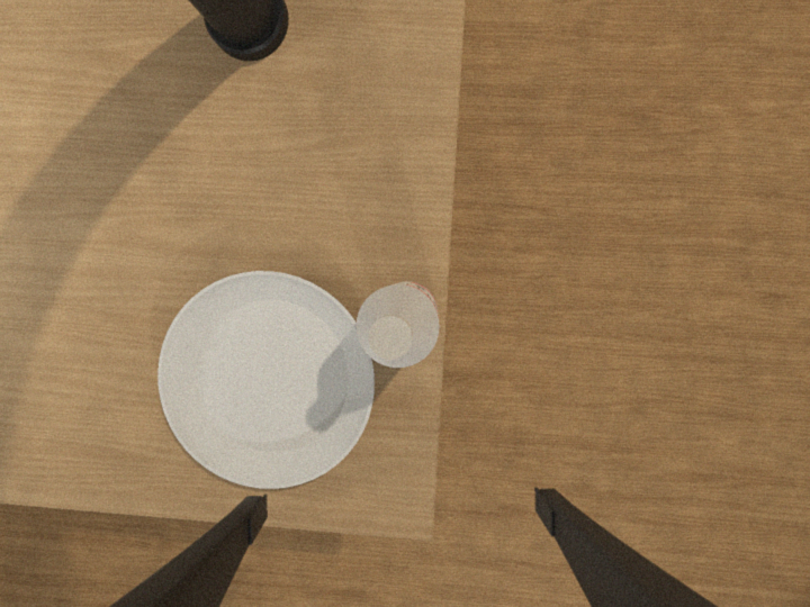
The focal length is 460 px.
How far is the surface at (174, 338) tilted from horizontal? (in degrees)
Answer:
43 deg
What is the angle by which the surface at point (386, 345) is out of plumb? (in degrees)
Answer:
90 deg
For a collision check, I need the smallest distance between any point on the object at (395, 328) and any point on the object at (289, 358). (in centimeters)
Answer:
1.9 centimetres
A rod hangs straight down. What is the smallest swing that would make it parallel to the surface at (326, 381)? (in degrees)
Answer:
90 deg
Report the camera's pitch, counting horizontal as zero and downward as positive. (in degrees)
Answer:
85 deg
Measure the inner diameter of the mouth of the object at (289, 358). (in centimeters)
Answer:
24.0 centimetres
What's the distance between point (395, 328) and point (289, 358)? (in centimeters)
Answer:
26.1 centimetres
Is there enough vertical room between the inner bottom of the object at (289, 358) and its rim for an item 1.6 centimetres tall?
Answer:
Yep
